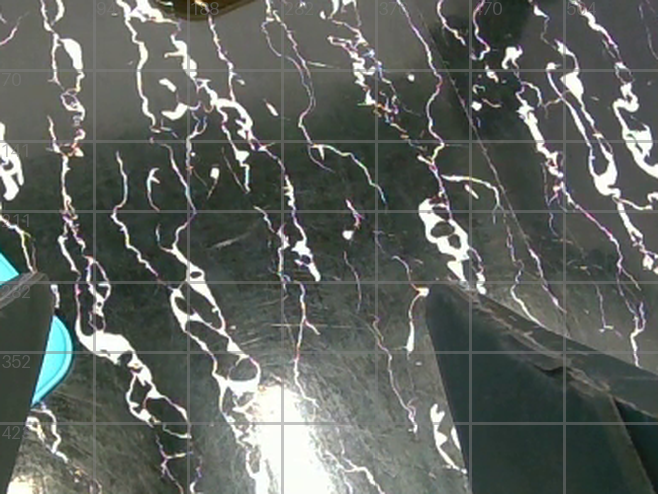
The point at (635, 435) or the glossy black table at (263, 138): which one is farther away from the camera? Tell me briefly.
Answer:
I think the glossy black table at (263, 138).
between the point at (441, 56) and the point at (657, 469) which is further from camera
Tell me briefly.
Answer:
I'd go with the point at (441, 56).
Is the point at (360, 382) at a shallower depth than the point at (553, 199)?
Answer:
Yes
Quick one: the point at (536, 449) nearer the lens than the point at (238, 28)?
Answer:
Yes
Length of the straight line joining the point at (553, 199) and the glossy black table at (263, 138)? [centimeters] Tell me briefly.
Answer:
roughly 19.7 cm
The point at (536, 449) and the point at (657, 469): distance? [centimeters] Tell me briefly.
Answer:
Roughly 2.9 cm.
